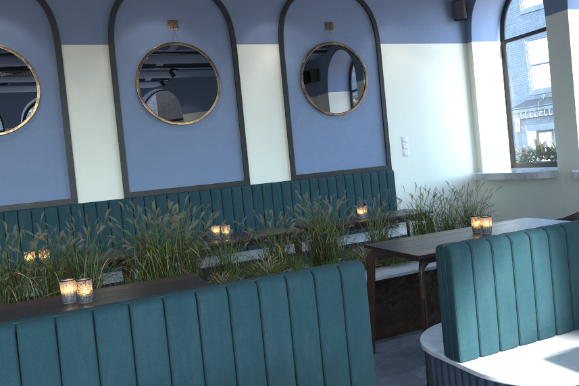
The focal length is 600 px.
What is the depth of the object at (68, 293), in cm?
305.8
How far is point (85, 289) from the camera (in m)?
2.992
